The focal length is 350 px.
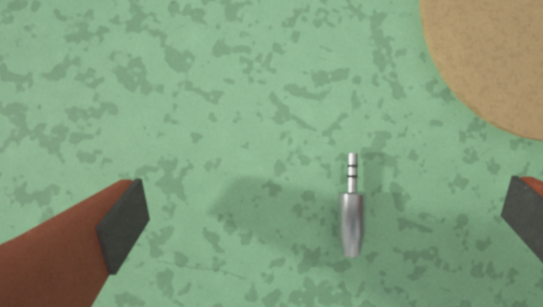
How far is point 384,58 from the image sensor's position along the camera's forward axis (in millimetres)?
121

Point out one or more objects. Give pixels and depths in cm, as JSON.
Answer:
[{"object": "plug", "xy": [352, 212], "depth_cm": 11.3}]

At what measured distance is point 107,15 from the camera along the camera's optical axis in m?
0.122

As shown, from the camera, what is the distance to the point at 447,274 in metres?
0.123

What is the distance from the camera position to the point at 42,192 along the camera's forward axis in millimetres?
124

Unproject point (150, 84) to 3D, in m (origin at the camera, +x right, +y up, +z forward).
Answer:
(-0.041, 0.024, 0.123)

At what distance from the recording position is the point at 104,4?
12.2 cm

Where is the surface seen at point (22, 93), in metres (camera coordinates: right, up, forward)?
(-0.082, 0.020, 0.123)

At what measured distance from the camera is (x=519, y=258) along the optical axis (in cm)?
12.2

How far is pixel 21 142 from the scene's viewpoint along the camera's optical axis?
124 mm

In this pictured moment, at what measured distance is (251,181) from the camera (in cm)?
12.3
